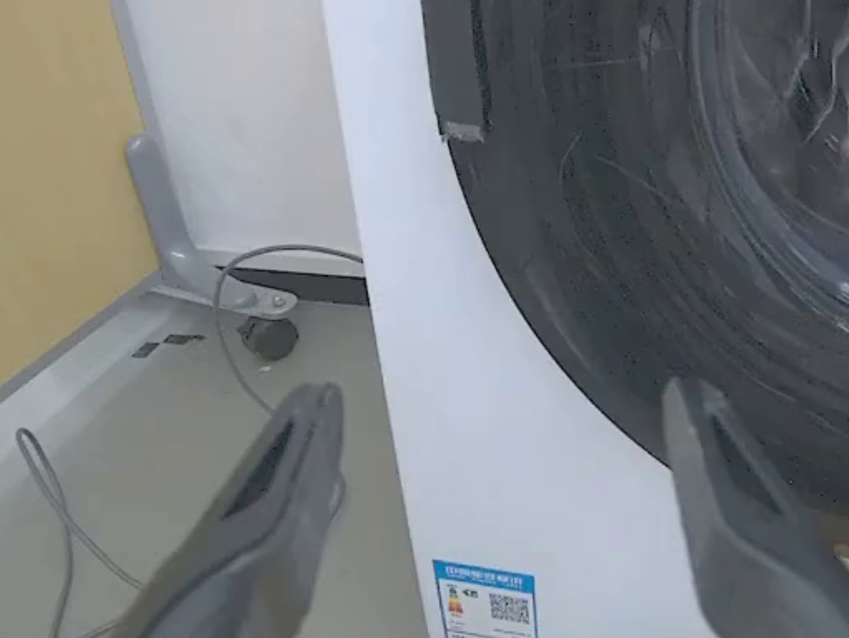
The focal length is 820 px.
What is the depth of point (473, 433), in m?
0.458
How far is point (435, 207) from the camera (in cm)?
37.8
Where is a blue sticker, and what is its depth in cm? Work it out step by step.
Location: (486, 597)
Opposite edges: (441, 619), (538, 616)
Apparent size = √((538 − 441)² + (619 − 616)²) = 97 px
True size ≈ 7.0 cm
Depth = focal length × true size / apparent size = 820 × 7.0 / 97 = 59.2 cm
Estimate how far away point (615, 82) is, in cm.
31.9
